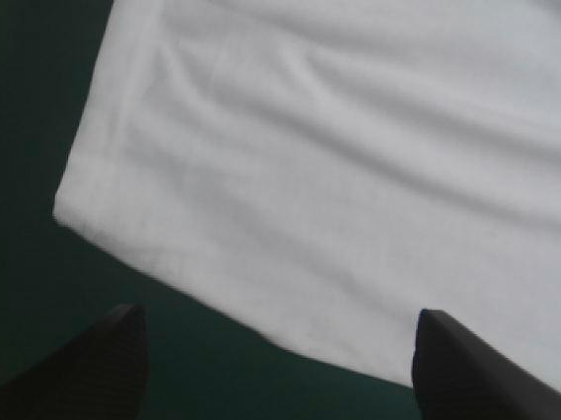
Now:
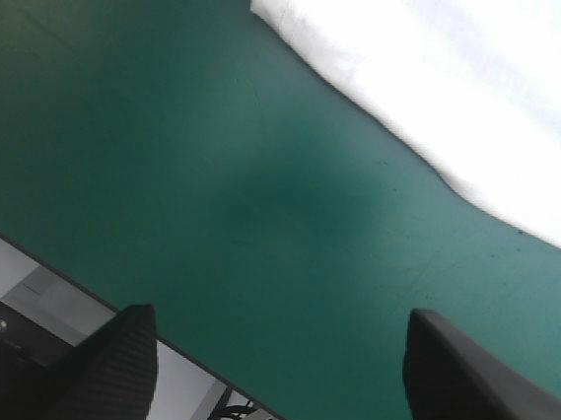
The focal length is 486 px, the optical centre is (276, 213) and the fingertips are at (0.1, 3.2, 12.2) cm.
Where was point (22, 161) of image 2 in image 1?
out of view
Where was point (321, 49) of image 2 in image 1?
[123, 249]
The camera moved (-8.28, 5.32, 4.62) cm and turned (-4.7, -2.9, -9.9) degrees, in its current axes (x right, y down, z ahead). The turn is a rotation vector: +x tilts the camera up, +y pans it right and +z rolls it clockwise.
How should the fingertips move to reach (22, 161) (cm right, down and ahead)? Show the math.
Same point in image 1: out of view, so can't triangulate
Estimated depth ~ 22.5 cm
Right of the camera ~ -11.6 cm
Down from the camera ~ -2.4 cm
From the fingertips = (right, down, depth) - fingertips = (-11.6, -2.4, 22.5) - (0.1, 3.2, 12.2) = (-11.7, -5.6, 10.3) cm
Between the fingers? no
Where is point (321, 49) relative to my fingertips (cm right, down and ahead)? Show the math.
Same point in image 1: (123, 249)
Lens distortion: small
Corrected for the turn = (123, 249) rotated by (4.7, 2.9, 9.9) degrees = (149, 185)
Disparity in x = 149 - 321 = -172 px
Pixels from centre = 149 - 276 = -127 px
Depth = (focal length * move right - pixels from centre * move ahead) / disparity = (486 * (-8.28) - (-127) * 4.62) / (-172) = (-4024.08 - (-586.74)) / (-172) = -3437.34 / (-172) = 20.0 cm
Right of the camera = (x - centre x) * depth / focal length = (321 - 276) * 20.0 / 486 = 1.9 cm
Down from the camera = (y - centre y) * depth / focal length = (49 - 213) * 20.0 / 486 = -6.7 cm
From the fingertips = (right, down, depth) - fingertips = (1.9, -6.7, 20.0) - (0.1, 3.2, 12.2) = (1.8, -9.9, 7.8) cm
Between the fingers? no
